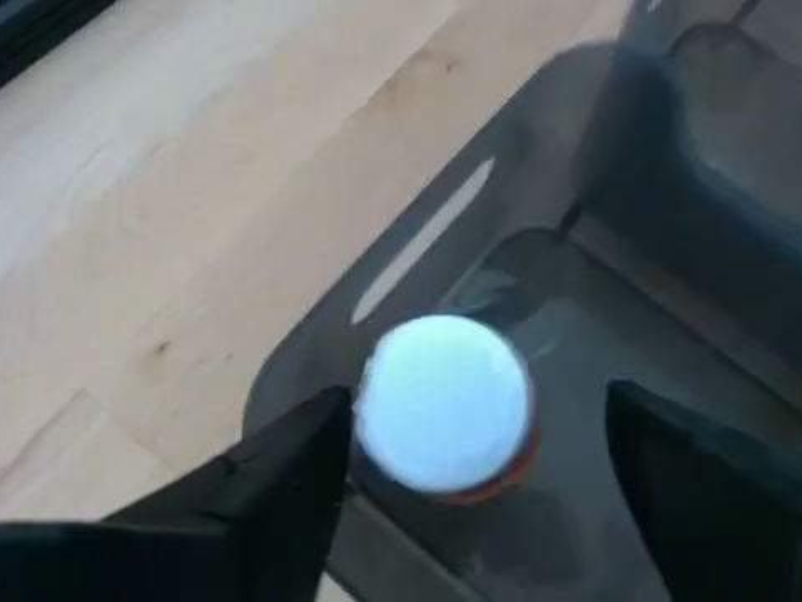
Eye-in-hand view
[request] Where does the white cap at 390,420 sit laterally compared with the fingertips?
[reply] left 1.7cm
